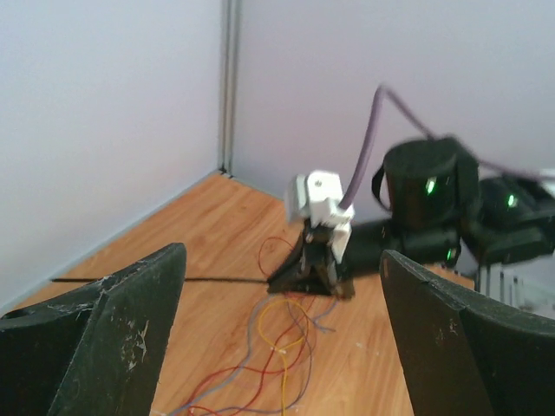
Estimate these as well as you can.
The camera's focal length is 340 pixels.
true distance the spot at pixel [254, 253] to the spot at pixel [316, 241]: 0.440 metres
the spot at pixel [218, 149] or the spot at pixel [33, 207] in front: the spot at pixel [33, 207]
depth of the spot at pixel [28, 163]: 0.513 metres
